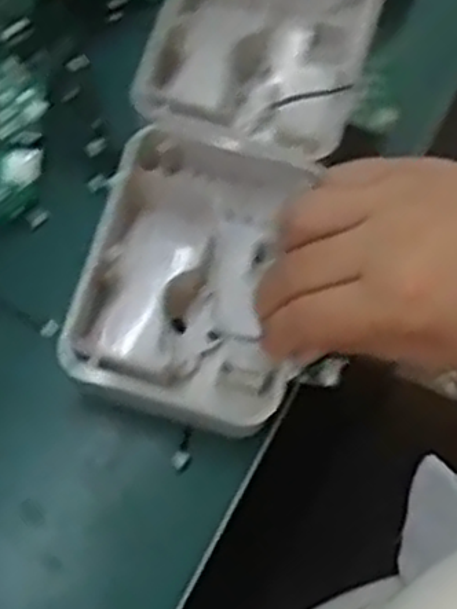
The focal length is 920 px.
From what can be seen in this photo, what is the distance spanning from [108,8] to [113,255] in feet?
0.532

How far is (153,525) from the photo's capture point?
42.2cm

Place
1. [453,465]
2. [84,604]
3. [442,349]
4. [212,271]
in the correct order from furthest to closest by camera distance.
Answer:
[453,465] > [212,271] > [84,604] > [442,349]

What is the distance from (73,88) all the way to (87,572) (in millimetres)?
251

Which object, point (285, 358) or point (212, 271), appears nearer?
point (285, 358)

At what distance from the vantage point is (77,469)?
16.63 inches

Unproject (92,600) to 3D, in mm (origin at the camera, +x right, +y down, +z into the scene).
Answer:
(-61, 133, 408)

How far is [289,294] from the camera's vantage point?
37.1 cm

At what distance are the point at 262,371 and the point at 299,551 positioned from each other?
0.689 ft

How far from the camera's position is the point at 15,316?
0.444 m

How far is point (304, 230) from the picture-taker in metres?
0.367

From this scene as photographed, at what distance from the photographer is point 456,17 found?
518 millimetres

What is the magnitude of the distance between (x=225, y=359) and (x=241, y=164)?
9.2 cm

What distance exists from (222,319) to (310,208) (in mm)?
91

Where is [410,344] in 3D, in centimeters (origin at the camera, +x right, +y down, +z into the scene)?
(7.2, 1.6, 36.6)

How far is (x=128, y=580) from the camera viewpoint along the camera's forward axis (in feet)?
1.356

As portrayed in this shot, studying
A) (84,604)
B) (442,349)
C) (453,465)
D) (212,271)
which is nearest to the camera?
(442,349)

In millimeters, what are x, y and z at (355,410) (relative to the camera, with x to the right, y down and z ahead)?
(85, 71, 618)

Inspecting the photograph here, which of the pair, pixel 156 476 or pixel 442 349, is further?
pixel 156 476

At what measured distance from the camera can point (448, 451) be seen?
0.623 m

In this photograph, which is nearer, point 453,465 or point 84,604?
point 84,604

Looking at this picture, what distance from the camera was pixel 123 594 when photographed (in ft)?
1.348

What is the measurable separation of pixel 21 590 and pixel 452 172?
25.7cm
